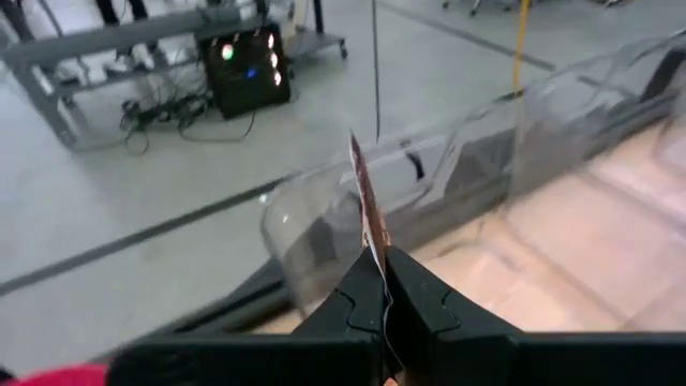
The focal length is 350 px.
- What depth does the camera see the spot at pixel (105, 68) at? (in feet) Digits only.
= 7.0
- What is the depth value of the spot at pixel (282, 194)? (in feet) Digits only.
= 0.6
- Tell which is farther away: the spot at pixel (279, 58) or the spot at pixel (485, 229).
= spot at pixel (279, 58)
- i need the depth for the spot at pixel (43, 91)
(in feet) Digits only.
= 6.0
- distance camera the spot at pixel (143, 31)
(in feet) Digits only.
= 6.1
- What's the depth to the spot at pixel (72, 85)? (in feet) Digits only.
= 6.9
